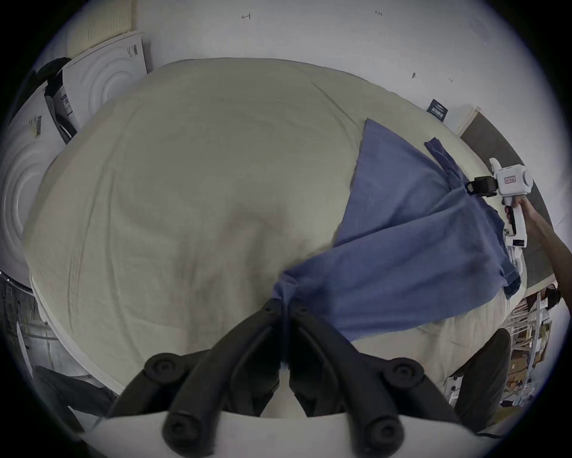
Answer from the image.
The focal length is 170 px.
Comparing the spot at (374, 113) with the spot at (236, 89), the object at greater depth is the spot at (374, 113).
From the viewpoint of this photo, the spot at (230, 335) is 0.066 meters away.
The camera is separated from the spot at (312, 172) by 0.175 meters.
The estimated distance from the spot at (236, 89) to the spot at (230, 335) is 0.396 meters.
The depth of the spot at (391, 208) is 0.174 meters.
